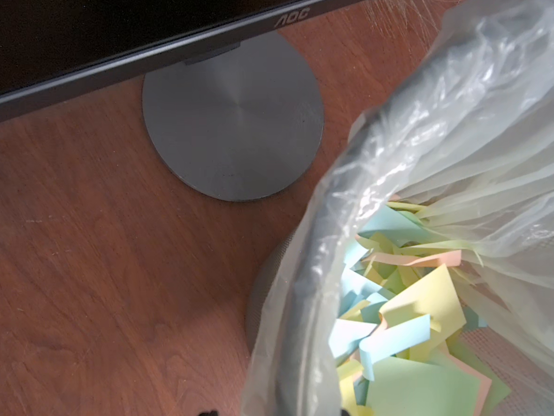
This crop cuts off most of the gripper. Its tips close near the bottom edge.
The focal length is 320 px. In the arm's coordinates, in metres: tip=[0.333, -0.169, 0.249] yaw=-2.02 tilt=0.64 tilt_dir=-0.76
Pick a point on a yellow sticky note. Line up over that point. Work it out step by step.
Yellow sticky note: pixel (430, 297)
Where the gripper would land: (277, 415)
Offset right in the image ≈ 0.138 m
Offset up in the image ≈ 0.028 m
Image right, in the arm's axes = (cos(yaw), sin(yaw)) = (cos(-2.02), sin(-2.02)) = (-0.434, -0.901)
Image up, in the arm's axes = (-sin(yaw), cos(yaw)) = (0.901, -0.434)
Move = offset right × image right + offset up × image up = 0.138 × (-0.434, -0.901) + 0.028 × (0.901, -0.434) = (-0.035, -0.136) m
Target = tip + move = (0.333, -0.169) + (-0.035, -0.136) = (0.298, -0.305) m
Distance to move = √((-0.035)² + (-0.136)²) = 0.140 m
Lined up to begin with (within 0.02 m)? 0.140 ≥ 0.02, so no
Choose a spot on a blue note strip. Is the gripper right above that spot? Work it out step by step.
Blue note strip: pixel (408, 334)
Where the gripper would land: (277, 415)
Offset right in the image ≈ 0.113 m
Offset up in the image ≈ 0.005 m
Image right, in the arm's axes = (cos(yaw), sin(yaw)) = (cos(-2.02), sin(-2.02)) = (-0.434, -0.901)
Image up, in the arm's axes = (-sin(yaw), cos(yaw)) = (0.901, -0.434)
Move = offset right × image right + offset up × image up = 0.113 × (-0.434, -0.901) + 0.005 × (0.901, -0.434) = (-0.045, -0.104) m
Target = tip + move = (0.333, -0.169) + (-0.045, -0.104) = (0.288, -0.273) m
Distance to move = √((-0.045)² + (-0.104)²) = 0.113 m
Lined up (within 0.02 m)? 0.113 ≥ 0.02, so no
